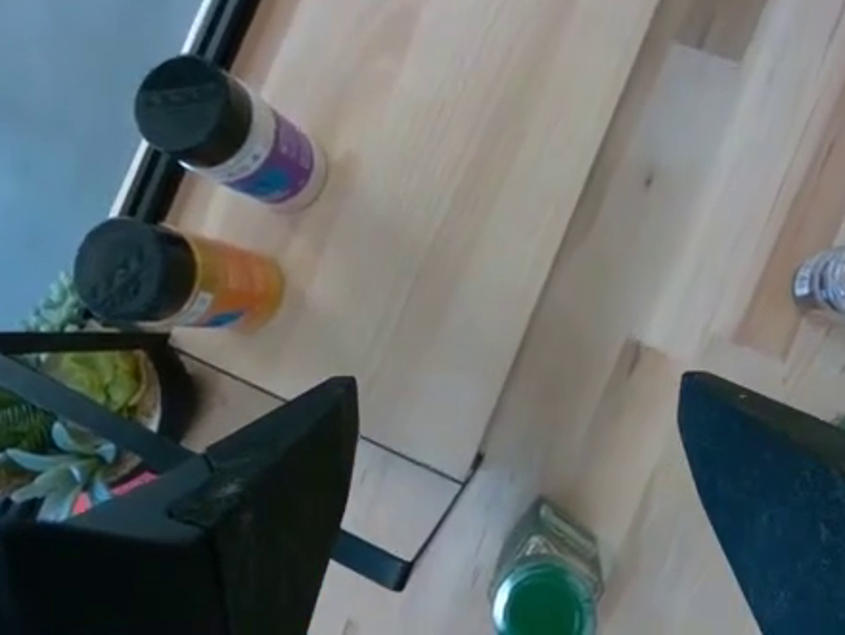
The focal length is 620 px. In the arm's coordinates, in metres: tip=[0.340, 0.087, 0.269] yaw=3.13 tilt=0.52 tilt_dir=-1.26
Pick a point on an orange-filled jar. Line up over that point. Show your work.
Orange-filled jar: pixel (165, 279)
Where the gripper would land: (556, 389)
Error right in the image ≈ -0.157 m
Error up in the image ≈ 0.046 m
Image right, in the arm's axes = (cos(yaw), sin(yaw)) = (cos(3.13), sin(3.13)) = (-1.000, 0.012)
Image up, in the arm's axes = (-sin(yaw), cos(yaw)) = (-0.012, -1.000)
Move = error right × image right + error up × image up = -0.157 × (-1.000, 0.012) + 0.046 × (-0.012, -1.000) = (0.156, -0.048) m
Goal = tip + move = (0.340, 0.087) + (0.156, -0.048) = (0.496, 0.039) m
Distance to move = √(0.156² + (-0.048)²) = 0.163 m
Lined up before the move (within 0.02 m)? 0.163 ≥ 0.02, so no
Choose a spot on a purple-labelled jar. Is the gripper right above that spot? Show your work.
Purple-labelled jar: pixel (207, 119)
Where the gripper would land: (556, 389)
Error right in the image ≈ -0.136 m
Error up in the image ≈ 0.111 m
Image right, in the arm's axes = (cos(yaw), sin(yaw)) = (cos(3.13), sin(3.13)) = (-1.000, 0.012)
Image up, in the arm's axes = (-sin(yaw), cos(yaw)) = (-0.012, -1.000)
Move = error right × image right + error up × image up = -0.136 × (-1.000, 0.012) + 0.111 × (-0.012, -1.000) = (0.135, -0.113) m
Goal = tip + move = (0.340, 0.087) + (0.135, -0.113) = (0.475, -0.026) m
Distance to move = √(0.135² + (-0.113)²) = 0.176 m
Lined up (within 0.02 m)? 0.176 ≥ 0.02, so no
